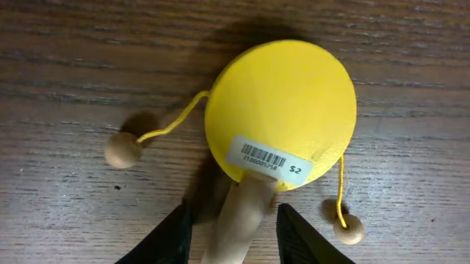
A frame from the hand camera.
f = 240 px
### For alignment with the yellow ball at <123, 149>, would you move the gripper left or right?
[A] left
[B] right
A

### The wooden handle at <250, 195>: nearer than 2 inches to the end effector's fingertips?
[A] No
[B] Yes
B

